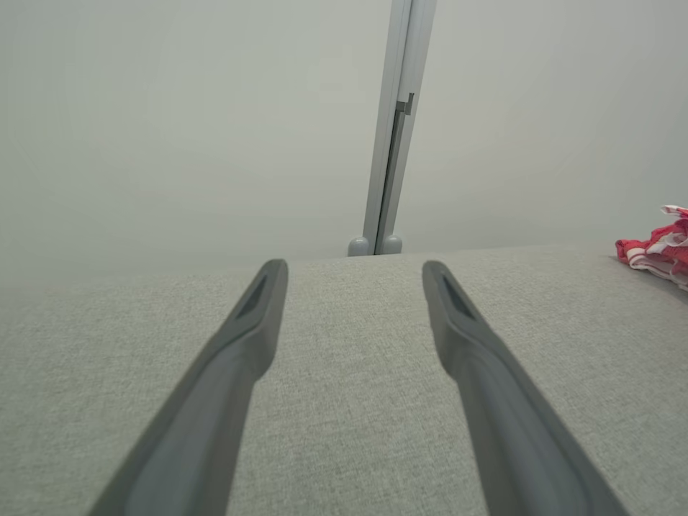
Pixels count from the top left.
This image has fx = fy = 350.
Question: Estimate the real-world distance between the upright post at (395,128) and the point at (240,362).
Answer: approximately 57.3 cm

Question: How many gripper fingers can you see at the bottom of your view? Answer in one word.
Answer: Two

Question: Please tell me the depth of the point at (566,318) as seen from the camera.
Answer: approximately 28.1 cm

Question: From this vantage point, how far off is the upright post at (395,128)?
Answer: approximately 58.4 cm

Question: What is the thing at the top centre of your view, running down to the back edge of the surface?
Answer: A pale grey metal frame or post

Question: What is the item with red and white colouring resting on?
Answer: It is resting on the grey, fabric-like surface.

